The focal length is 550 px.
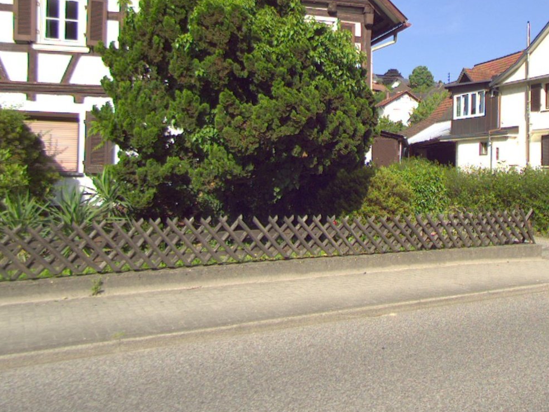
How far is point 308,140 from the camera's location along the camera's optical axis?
735cm

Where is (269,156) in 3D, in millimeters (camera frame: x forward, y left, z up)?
(7806, 57, 677)

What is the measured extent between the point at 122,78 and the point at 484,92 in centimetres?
2267

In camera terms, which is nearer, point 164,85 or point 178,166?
point 178,166

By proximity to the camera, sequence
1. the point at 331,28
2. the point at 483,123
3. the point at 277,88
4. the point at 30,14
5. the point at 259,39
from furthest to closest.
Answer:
the point at 483,123
the point at 30,14
the point at 331,28
the point at 259,39
the point at 277,88

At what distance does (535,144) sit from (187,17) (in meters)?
20.8

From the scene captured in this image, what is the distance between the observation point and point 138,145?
24.9 ft

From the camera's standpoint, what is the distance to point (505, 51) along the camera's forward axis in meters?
38.4

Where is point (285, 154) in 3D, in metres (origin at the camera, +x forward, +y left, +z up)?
(8.17, -0.17, 0.74)

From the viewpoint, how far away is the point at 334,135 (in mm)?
7330

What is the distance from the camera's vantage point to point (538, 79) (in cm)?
2316

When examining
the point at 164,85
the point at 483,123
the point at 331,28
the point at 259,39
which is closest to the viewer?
the point at 259,39

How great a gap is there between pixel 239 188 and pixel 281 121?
102 inches

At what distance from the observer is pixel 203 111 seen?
25.8 feet

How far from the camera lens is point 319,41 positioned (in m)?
7.44

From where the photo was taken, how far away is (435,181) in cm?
1115

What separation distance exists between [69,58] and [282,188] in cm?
536

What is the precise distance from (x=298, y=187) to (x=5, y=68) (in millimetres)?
6229

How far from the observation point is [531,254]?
28.5ft

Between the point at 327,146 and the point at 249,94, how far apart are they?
1.40 metres

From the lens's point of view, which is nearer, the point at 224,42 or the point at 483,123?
the point at 224,42

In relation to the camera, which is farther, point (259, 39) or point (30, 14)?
point (30, 14)

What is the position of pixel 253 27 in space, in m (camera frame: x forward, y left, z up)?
(7.29, 0.28, 2.30)
